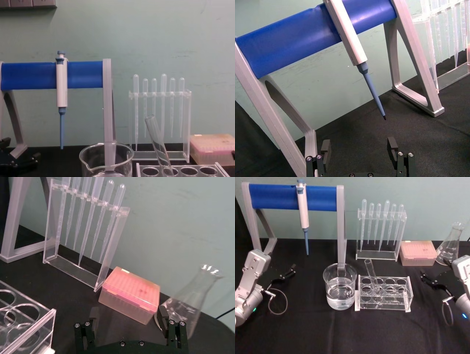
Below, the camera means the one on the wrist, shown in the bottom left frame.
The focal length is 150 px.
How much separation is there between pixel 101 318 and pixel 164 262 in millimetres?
500

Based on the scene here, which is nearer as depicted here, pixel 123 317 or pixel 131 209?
pixel 123 317

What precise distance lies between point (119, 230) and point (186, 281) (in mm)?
548

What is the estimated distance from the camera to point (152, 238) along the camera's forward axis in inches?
26.02

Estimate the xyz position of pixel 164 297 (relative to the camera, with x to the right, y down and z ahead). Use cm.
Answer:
(13.9, 9.2, 42.2)

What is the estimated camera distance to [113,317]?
28.7cm

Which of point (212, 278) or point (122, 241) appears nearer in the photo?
point (212, 278)

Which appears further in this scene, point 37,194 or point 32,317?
point 37,194

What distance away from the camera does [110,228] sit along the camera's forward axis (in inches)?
11.51

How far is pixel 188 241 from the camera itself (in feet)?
2.03

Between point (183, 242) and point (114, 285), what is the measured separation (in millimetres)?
476

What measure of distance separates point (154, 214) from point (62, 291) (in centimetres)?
49.9

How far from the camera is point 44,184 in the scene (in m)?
0.32

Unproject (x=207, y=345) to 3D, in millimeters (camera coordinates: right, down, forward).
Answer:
(194, 172, 307)

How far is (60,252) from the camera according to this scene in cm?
43.4

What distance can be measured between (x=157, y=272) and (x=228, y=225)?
0.34 metres

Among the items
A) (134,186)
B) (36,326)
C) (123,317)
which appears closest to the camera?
(36,326)

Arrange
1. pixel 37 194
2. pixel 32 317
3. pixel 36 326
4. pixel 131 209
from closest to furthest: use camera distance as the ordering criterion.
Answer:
pixel 36 326 → pixel 32 317 → pixel 131 209 → pixel 37 194

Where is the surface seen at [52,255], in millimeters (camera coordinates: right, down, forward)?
(-166, -27, 370)

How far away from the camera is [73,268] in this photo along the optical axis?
1.224 feet

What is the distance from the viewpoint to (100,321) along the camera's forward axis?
10.65 inches

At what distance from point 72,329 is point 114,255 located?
0.54m

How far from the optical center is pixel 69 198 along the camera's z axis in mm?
703
